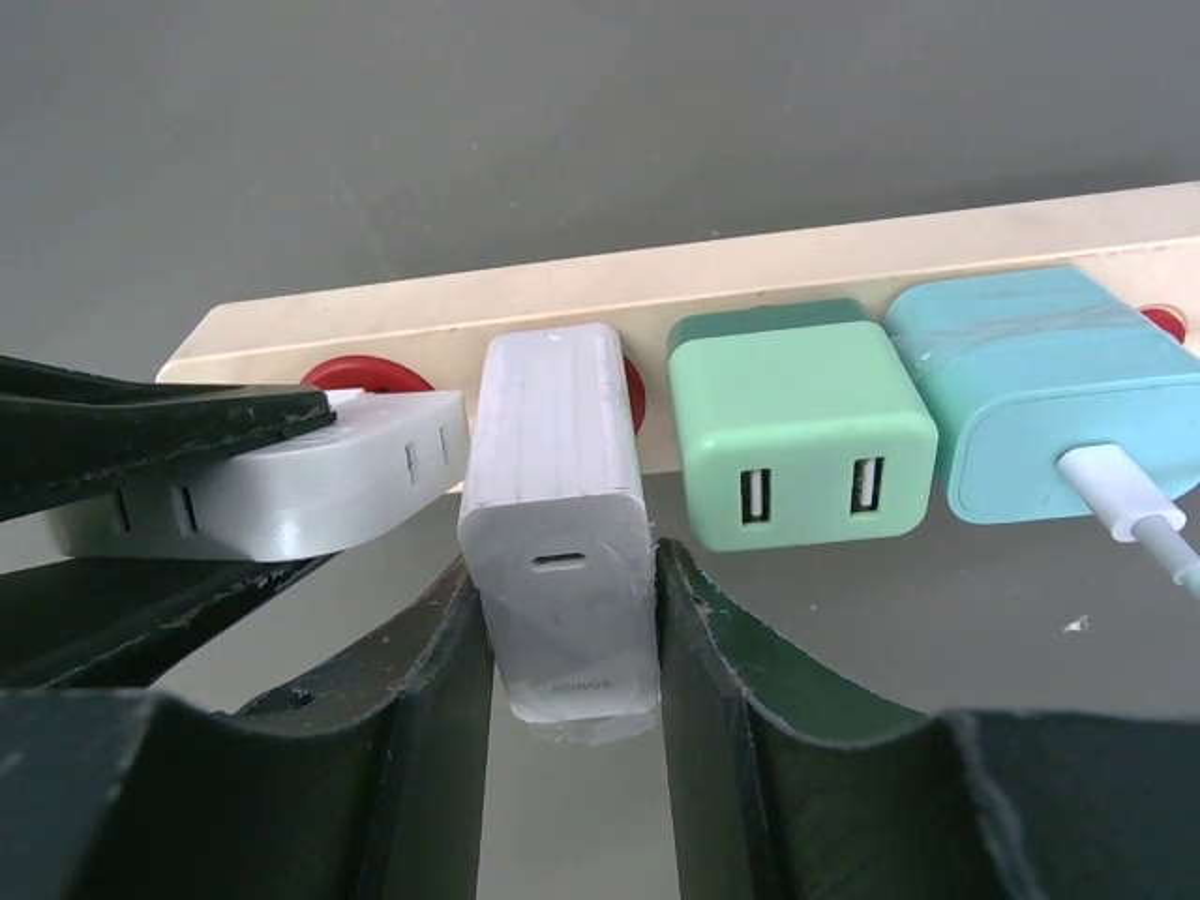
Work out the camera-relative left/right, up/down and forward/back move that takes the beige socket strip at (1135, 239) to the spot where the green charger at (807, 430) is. 7.3 cm to the left, 3.9 cm down and 2.7 cm back
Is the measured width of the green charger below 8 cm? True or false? true
